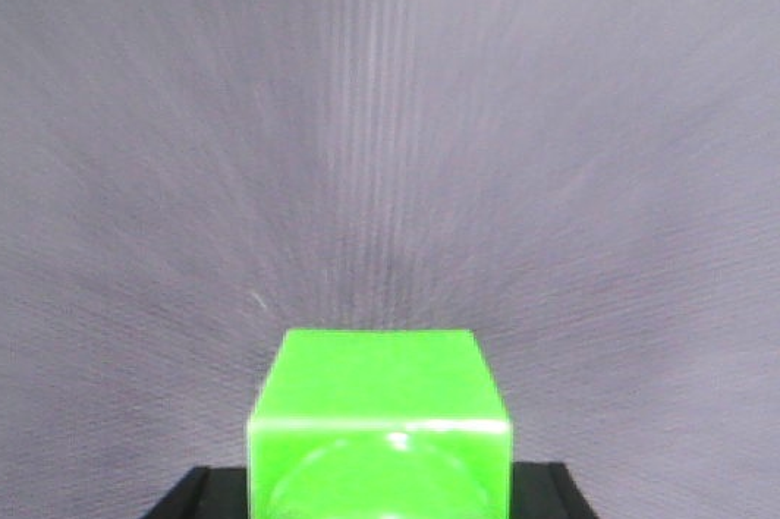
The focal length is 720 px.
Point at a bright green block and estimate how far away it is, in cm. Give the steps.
Position in the image: (380, 428)
Edges: (251, 510), (508, 510)
Size in pixels = 508 - 251 = 257 px
Actual size ≈ 3.2 cm
Distance from the camera = focal length × actual size / size in pixels = 720 × 3.2 / 257 = 9.0 cm
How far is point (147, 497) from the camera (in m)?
0.17
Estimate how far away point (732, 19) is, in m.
0.15
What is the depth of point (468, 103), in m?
0.15
